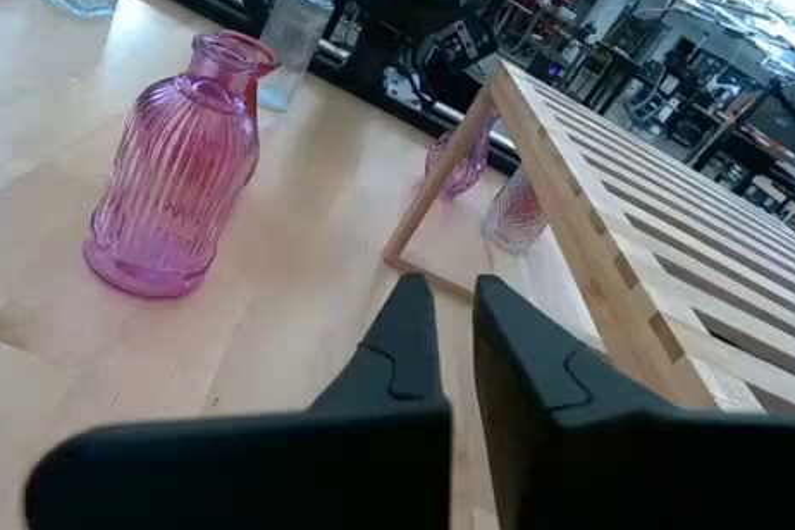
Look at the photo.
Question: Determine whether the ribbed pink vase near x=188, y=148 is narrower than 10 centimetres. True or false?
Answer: true

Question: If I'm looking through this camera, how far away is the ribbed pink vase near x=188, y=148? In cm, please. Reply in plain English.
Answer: 25.6 centimetres from the camera.

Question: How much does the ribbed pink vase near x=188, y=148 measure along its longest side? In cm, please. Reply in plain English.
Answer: close to 13.6 centimetres

